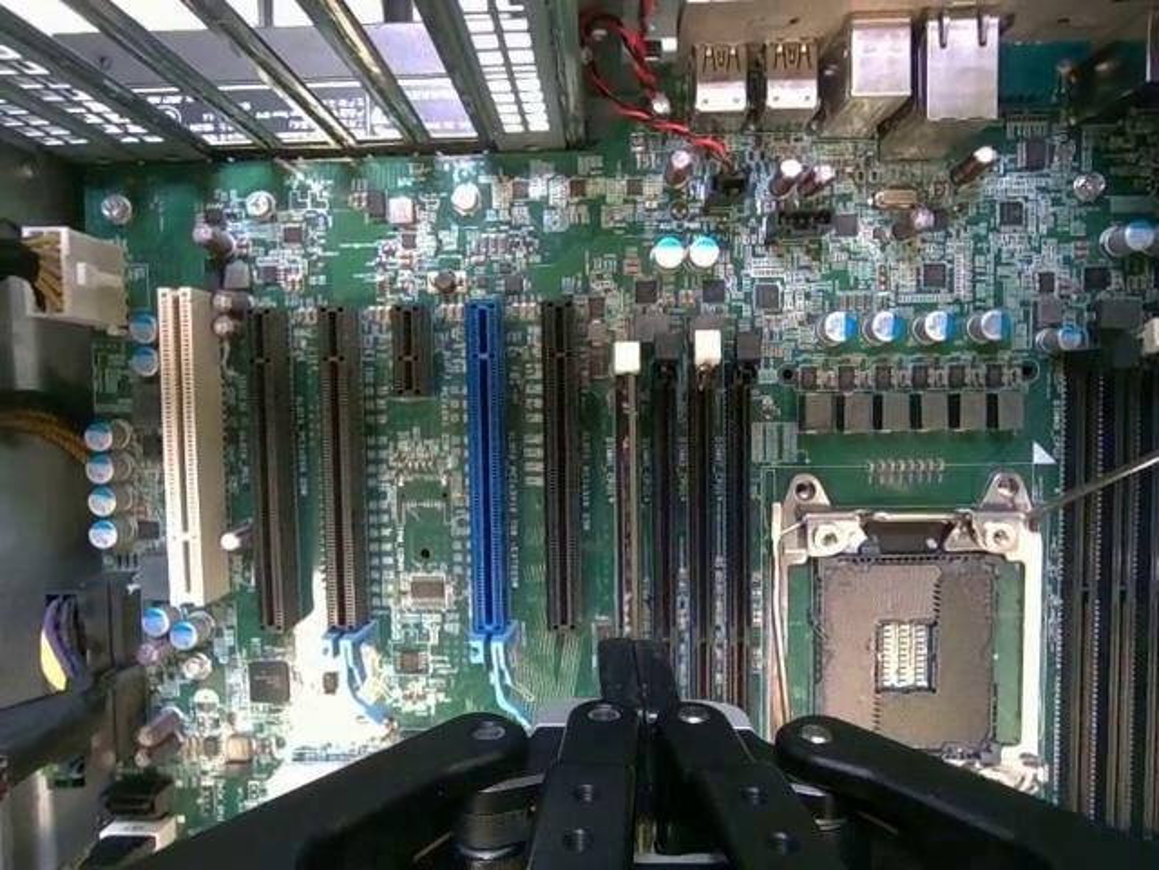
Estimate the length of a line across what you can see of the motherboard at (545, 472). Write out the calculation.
Real span ≈ 26.9 cm
Opposite edges: (104, 491), (1066, 451)
Apparent span = √((1066 − 104)² + (491 − 451)²) = 963 px
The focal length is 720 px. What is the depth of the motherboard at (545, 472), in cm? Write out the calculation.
Depth = focal length × real span / apparent span = 720 × 26.9 / 963 = 20.1 cm
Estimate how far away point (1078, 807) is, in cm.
19.9
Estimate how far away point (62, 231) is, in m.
0.179
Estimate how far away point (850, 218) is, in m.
0.195
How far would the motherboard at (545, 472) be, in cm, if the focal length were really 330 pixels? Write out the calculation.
Depth = focal length × real span / apparent span = 330 × 26.9 / 963 = 9.2 cm
